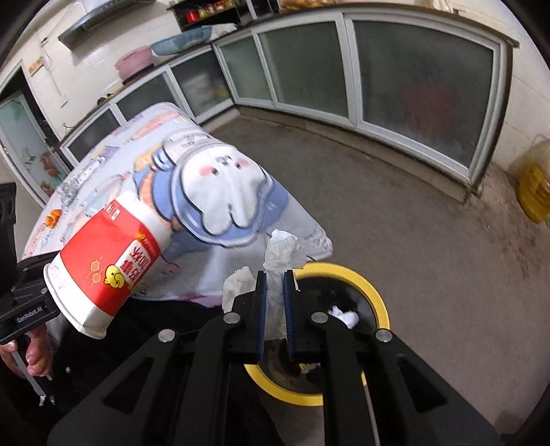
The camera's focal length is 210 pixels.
So how far away from us is point (x=451, y=227) in this picture? Tell me briefly.
Answer:
Point (x=451, y=227) is at a depth of 24.2 inches.
Where in the image do you see the yellow-rimmed trash bin, and how far from the camera (in inches)? Answer "None" if you can't see it.
Answer:
(x=375, y=295), 13.3 inches
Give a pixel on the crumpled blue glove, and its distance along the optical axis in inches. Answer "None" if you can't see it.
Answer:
None
Tell me: point (x=136, y=212) or point (x=171, y=133), which is nearer the camera? Answer in a sentence.
Answer:
Out of point (x=136, y=212) and point (x=171, y=133), closest to the camera is point (x=136, y=212).
Can you tell how far the crumpled white tissue at (x=280, y=251) is from the camera? Answer in a sentence. Answer "None" if you can't see it.
Answer:
The camera depth at the crumpled white tissue at (x=280, y=251) is 5.6 inches.
